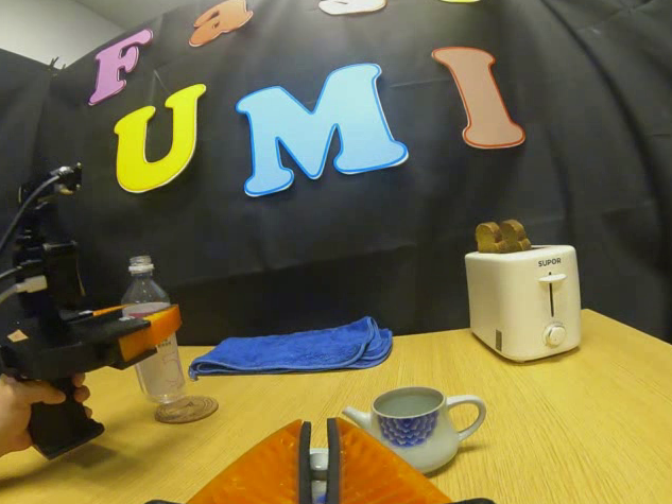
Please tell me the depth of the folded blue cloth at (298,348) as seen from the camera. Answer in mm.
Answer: It's about 561mm away.
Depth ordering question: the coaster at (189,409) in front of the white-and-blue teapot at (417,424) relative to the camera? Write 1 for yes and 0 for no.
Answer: 0
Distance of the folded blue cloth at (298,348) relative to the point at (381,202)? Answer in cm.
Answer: Straight line: 34.7cm.
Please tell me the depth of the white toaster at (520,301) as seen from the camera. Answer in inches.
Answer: The camera is 15.0in from the white toaster at (520,301).
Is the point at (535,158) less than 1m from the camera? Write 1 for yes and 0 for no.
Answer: 1
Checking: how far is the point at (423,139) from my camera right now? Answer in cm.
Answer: It's about 64.6cm away.
